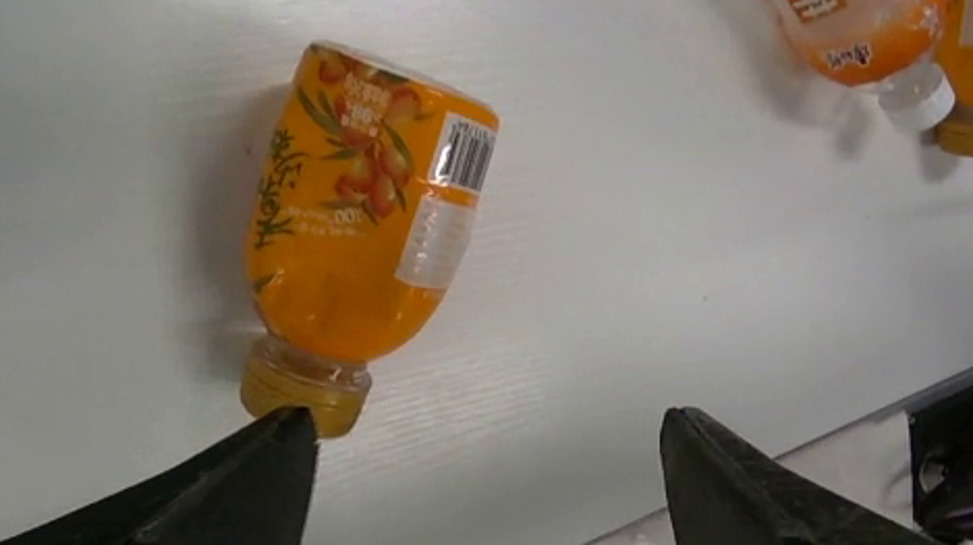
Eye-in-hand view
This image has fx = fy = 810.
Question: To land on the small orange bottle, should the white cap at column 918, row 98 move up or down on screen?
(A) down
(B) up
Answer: A

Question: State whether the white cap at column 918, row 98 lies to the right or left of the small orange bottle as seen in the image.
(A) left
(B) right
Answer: B

